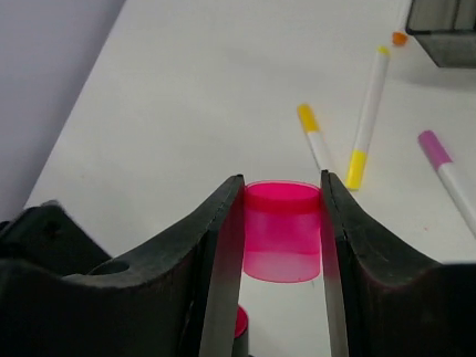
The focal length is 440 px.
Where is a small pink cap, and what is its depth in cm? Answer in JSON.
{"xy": [433, 148], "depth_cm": 31.8}
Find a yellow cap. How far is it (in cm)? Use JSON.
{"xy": [357, 167], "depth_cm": 34.8}
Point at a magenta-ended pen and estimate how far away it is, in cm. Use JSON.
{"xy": [457, 186], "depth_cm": 30.1}
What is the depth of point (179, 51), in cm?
52.5
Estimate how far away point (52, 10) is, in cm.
58.6
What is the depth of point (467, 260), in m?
0.29
